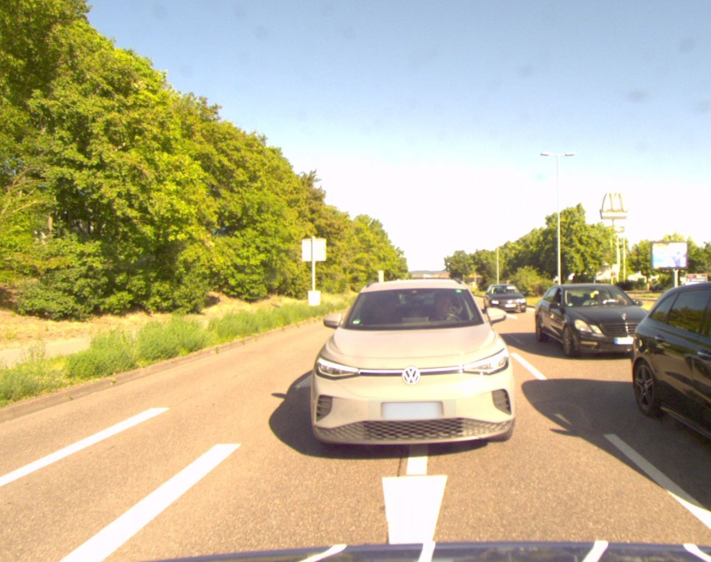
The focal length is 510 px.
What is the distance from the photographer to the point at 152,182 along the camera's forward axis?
1596cm

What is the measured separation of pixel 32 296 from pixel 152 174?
4.65 m

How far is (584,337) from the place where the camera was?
30.1 feet

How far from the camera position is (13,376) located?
9.16 meters

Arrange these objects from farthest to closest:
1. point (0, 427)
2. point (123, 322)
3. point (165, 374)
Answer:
point (123, 322) > point (165, 374) > point (0, 427)

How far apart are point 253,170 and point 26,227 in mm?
16372

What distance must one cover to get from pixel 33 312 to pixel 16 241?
3988mm

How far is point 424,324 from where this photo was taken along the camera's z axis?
17.7 ft

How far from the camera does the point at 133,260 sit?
18146 millimetres

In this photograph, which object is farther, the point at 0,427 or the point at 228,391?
the point at 228,391

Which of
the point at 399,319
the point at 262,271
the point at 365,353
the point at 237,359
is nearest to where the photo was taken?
the point at 365,353

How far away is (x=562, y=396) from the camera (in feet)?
22.9

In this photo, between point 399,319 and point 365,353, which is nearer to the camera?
point 365,353

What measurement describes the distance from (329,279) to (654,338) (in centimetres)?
4687

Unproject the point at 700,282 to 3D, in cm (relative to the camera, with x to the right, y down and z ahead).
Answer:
(4281, 14, 5705)

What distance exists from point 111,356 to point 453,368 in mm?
7467

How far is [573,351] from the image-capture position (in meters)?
9.36

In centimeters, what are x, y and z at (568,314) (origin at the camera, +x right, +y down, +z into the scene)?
(450, 69, 1006)

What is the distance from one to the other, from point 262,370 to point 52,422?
13.6 ft

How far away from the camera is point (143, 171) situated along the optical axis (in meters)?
15.5

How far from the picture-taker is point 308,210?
41.8 metres

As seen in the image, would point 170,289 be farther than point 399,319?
Yes

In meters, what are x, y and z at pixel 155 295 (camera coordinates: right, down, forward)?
(-7.26, 0.55, 20.49)
